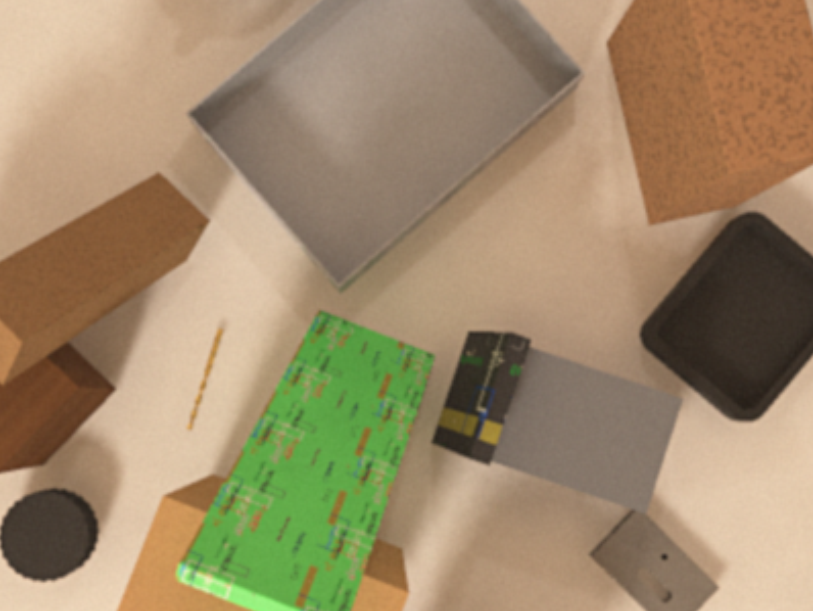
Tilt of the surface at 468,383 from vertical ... 14°
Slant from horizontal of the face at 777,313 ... 0°
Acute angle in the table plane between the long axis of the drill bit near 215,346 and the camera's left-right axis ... 73°
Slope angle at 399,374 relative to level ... 54°
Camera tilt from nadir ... 5°
